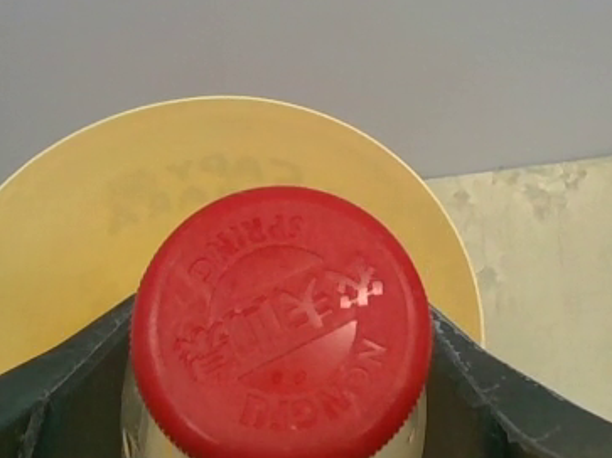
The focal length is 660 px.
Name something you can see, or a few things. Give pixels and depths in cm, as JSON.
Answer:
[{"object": "red-capped bottle", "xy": [280, 335], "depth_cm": 9.7}, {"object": "bin", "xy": [37, 251], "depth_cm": 34.1}]

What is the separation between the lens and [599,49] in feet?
1.629

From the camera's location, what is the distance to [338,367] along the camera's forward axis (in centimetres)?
9.5

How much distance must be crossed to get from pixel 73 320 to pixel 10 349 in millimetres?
64

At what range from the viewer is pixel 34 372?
10.0 cm

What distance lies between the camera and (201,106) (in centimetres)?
33.4

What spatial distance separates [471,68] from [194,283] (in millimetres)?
438

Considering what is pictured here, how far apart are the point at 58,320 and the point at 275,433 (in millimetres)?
328

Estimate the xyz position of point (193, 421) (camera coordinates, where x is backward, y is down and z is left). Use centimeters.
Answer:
(-9.0, 2.6, 1.5)

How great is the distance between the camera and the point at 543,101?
1.771 ft

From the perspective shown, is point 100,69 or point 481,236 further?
point 481,236

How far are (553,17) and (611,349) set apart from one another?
0.867 feet

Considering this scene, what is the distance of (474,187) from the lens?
60.2cm

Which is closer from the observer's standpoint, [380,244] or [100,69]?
[380,244]

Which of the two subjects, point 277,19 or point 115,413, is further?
point 277,19

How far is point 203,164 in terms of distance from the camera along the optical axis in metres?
0.370

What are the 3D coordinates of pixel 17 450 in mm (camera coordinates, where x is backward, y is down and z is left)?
(-77, 26, 33)

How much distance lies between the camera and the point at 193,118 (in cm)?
33.9
